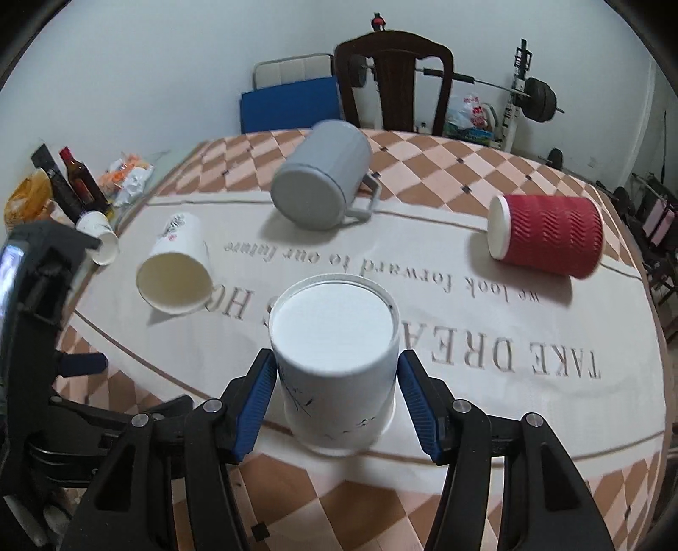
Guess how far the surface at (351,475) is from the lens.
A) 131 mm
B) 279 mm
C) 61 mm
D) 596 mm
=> A
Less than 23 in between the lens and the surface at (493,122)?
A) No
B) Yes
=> A
